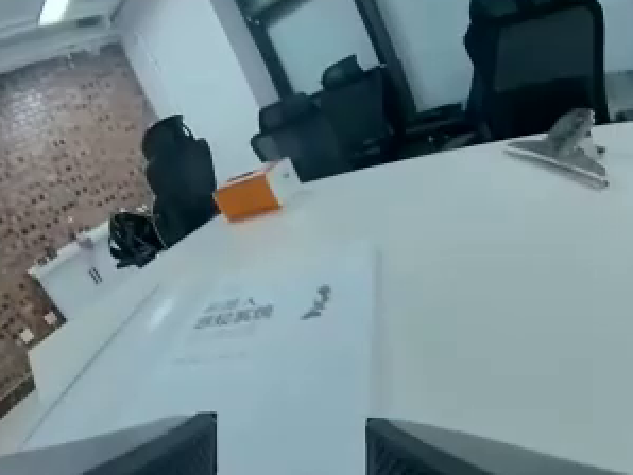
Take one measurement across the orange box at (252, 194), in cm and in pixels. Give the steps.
True size ≈ 16.7 cm
Edges: (219, 209), (295, 176)
Size in the image = √((295 - 219)² + (209 - 176)²) = 83 px
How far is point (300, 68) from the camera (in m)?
2.222
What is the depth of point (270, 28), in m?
2.149
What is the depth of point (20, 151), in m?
2.090
